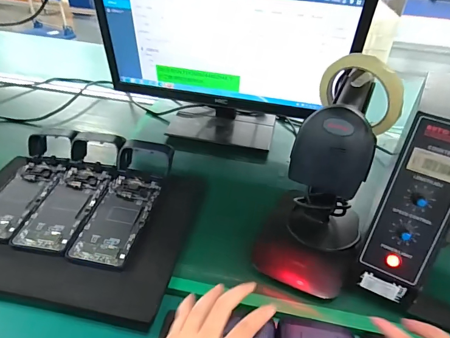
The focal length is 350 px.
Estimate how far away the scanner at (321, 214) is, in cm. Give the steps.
Opposite edges: (372, 75), (289, 286)
Actual size parallel to the image plane ≈ 26.9 cm
Size in pixels = √((372 - 289)² + (286 - 75)²) = 227 px
Depth = focal length × actual size / size in pixels = 350 × 26.9 / 227 = 41.5 cm
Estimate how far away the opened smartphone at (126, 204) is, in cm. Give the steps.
Opposite edges: (154, 142), (93, 263)
Actual size parallel to the image plane ≈ 19.6 cm
Size in pixels = √((154 - 93)² + (263 - 142)²) = 136 px
Depth = focal length × actual size / size in pixels = 350 × 19.6 / 136 = 50.4 cm
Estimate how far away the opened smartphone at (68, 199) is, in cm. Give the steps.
Opposite edges: (104, 133), (36, 249)
Actual size parallel to the image plane ≈ 20.3 cm
Size in pixels = √((104 - 36)² + (249 - 133)²) = 134 px
Depth = focal length × actual size / size in pixels = 350 × 20.3 / 134 = 53.0 cm
